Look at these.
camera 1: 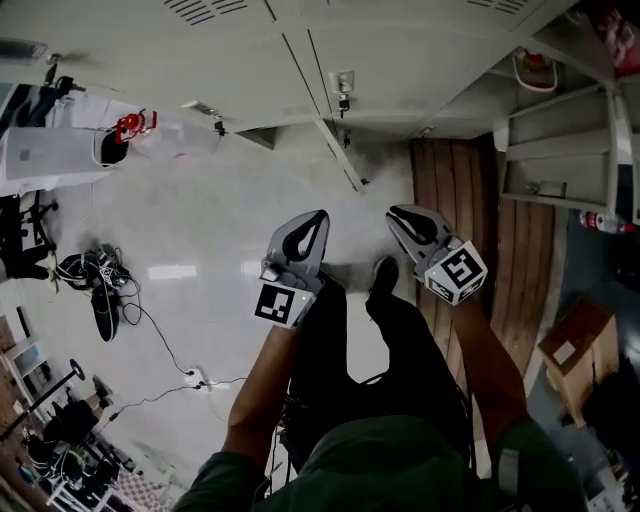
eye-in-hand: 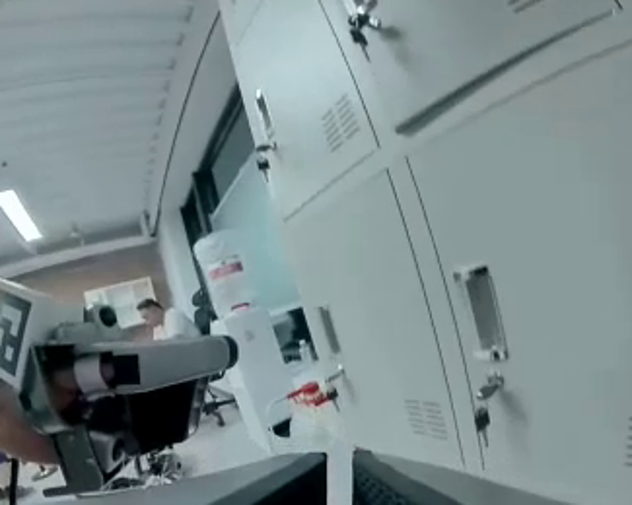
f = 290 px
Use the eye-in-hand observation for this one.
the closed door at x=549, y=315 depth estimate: 8.7 inches
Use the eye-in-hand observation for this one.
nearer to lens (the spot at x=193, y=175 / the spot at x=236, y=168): The spot at x=236, y=168
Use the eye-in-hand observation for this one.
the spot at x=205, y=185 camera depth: 125.7 inches
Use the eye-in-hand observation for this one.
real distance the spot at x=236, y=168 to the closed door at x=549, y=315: 106.1 inches
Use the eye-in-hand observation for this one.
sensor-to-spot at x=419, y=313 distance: 13.6 inches
